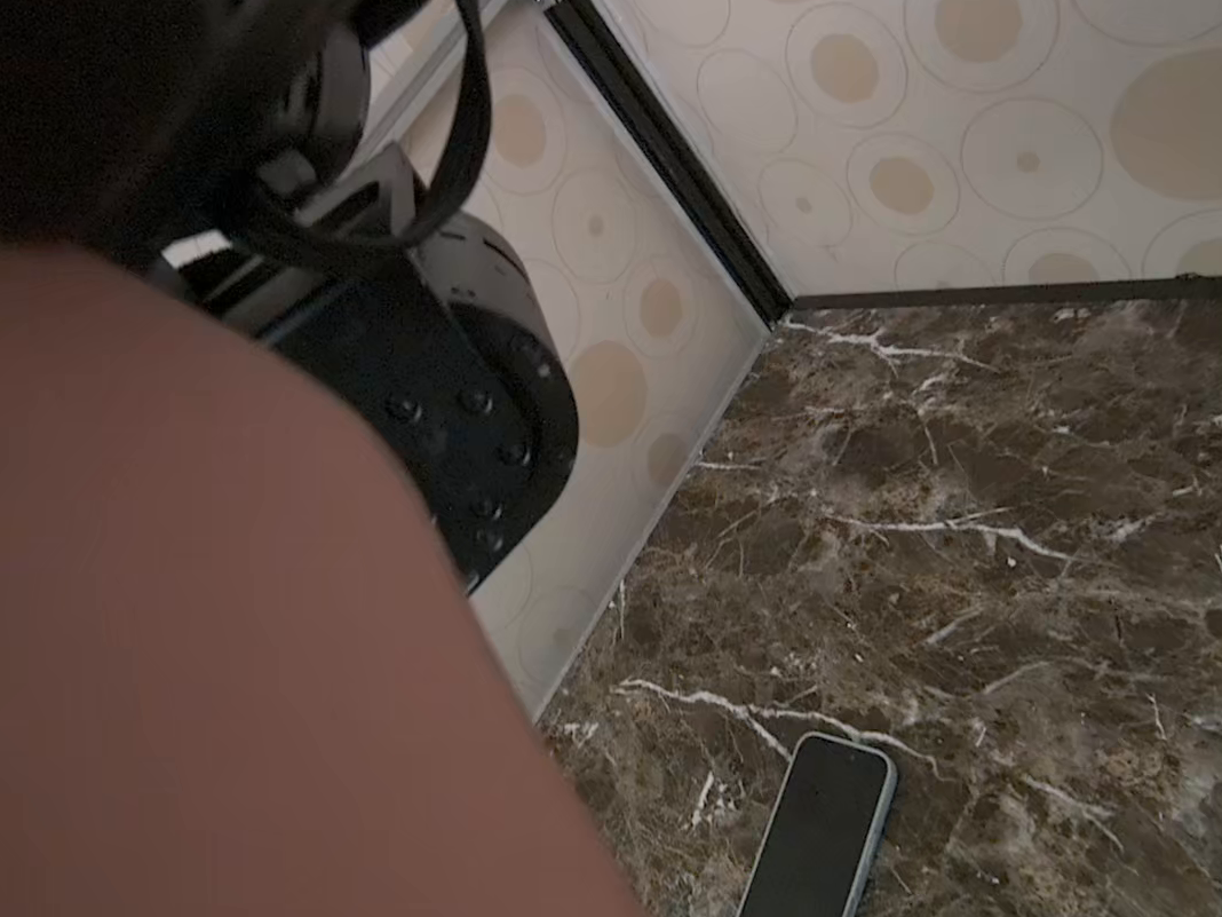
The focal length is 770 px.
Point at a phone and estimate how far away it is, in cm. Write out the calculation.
Pixel: (832, 806)
Opposite edges: (759, 851), (863, 886)
Size in pixels = sqrt((863 - 759)^2 + (886 - 851)^2) = 110 px
Physical size: about 7.1 cm
Depth = focal length * physical size / size in pixels = 770 * 7.1 / 110 = 49.7 cm
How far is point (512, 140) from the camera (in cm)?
71.3
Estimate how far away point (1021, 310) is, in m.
0.639
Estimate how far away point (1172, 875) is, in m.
0.384
